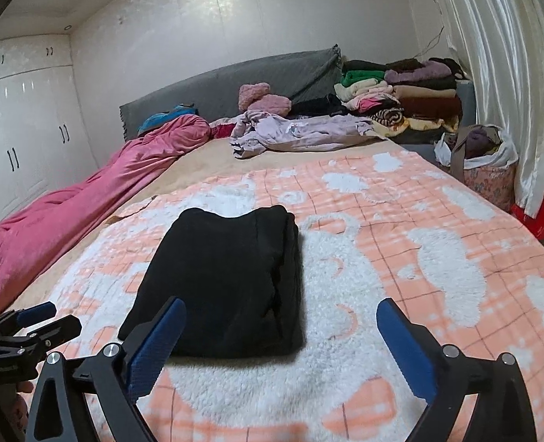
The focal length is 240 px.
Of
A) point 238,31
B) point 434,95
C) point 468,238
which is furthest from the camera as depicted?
point 238,31

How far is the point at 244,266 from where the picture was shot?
0.248 meters

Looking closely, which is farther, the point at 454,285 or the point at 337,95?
the point at 337,95

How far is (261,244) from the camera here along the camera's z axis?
0.288m

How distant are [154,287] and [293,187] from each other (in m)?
0.397

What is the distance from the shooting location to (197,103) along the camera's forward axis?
75.69 inches

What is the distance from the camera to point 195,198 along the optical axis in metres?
0.623

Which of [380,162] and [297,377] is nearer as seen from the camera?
[297,377]

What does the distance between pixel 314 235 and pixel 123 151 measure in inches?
64.63

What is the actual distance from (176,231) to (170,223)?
0.652ft

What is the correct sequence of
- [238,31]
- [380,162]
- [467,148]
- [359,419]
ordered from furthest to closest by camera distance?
[238,31]
[467,148]
[380,162]
[359,419]

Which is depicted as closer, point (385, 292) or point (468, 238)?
point (385, 292)

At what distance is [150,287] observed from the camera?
25.3 centimetres

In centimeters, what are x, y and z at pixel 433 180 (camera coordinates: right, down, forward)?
(36.8, -9.8, 44.9)

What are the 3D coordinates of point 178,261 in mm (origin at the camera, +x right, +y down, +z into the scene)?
(-115, 48, 274)

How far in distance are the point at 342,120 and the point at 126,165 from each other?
3.721 ft

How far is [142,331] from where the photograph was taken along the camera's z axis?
0.252 feet

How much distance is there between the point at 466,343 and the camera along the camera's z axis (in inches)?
5.98

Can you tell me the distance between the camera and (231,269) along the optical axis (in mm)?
248

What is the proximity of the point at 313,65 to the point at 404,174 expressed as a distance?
1757 millimetres

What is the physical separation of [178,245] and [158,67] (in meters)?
2.504

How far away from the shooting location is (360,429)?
12.2 cm

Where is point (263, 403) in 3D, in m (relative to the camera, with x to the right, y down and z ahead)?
(-0.009, 0.156, 0.161)
